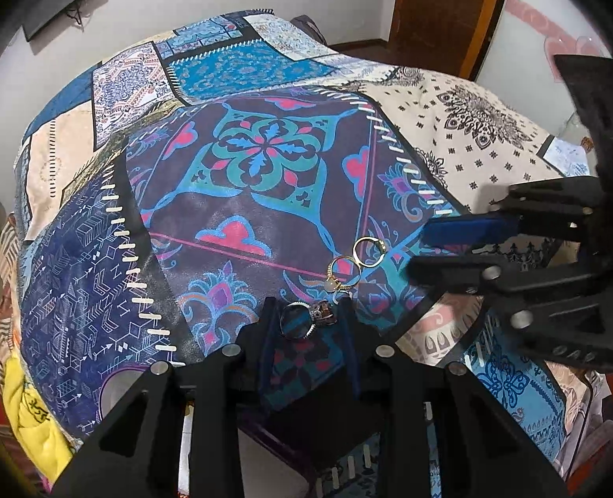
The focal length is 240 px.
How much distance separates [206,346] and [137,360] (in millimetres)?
46

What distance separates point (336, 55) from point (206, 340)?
0.53 metres

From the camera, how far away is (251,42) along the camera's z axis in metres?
0.37

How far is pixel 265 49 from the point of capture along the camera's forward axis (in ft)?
1.23

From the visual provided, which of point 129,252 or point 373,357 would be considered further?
point 129,252

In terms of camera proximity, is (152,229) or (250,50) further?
(250,50)

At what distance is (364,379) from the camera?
2.71 inches

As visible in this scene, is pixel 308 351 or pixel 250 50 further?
pixel 250 50

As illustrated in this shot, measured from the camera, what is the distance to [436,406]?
6.2 cm

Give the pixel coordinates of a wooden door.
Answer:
(439, 25)

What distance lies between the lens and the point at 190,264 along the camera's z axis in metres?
0.12

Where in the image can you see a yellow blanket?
(28, 420)

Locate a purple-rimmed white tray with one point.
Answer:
[119,389]

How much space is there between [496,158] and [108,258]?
29.6cm

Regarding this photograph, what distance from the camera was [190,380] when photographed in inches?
2.60

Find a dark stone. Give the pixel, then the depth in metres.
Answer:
(302, 321), 0.122 metres

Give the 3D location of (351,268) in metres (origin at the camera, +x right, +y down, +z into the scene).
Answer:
(0.026, 0.011, 0.136)

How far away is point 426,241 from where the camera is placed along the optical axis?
0.14m

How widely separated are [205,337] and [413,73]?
1.080ft

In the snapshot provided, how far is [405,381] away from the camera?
0.06 m

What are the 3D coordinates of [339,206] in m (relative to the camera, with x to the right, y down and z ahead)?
(0.020, -0.025, 0.143)
